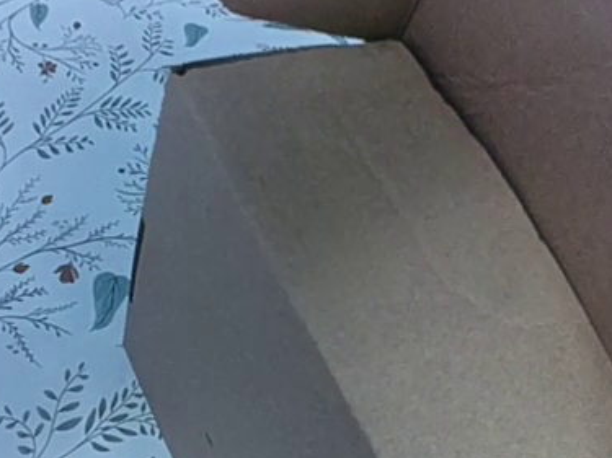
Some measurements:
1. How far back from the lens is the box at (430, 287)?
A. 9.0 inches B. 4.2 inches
B. 4.2 inches
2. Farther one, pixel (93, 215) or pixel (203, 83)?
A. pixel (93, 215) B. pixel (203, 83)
A. pixel (93, 215)
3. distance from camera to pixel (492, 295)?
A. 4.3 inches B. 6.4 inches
A. 4.3 inches
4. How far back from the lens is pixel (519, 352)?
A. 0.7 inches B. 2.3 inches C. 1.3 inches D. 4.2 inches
D. 4.2 inches
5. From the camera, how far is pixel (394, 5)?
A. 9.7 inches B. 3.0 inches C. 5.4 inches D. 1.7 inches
C. 5.4 inches
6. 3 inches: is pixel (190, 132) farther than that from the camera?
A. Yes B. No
A. Yes
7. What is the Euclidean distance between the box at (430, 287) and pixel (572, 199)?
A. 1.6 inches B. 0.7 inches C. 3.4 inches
A. 1.6 inches
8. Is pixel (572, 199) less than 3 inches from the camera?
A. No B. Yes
A. No
